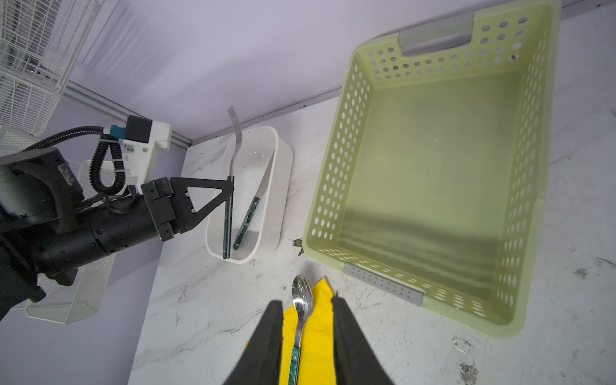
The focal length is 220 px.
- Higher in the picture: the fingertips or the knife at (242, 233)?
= the knife at (242, 233)
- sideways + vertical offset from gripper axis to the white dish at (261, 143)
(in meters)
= 0.088 left, 0.050 down
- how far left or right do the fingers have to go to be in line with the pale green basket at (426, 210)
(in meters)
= 0.163 right
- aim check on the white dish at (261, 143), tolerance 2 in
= no
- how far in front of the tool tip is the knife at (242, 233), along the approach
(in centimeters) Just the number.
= 30.9
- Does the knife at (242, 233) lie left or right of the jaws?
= left
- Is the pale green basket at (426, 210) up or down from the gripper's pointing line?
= down
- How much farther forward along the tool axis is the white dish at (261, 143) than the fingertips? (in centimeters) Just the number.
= 40.9
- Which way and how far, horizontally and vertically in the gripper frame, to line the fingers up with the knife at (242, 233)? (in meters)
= 0.126 left, 0.204 down
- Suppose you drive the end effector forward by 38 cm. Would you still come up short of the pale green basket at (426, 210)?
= no
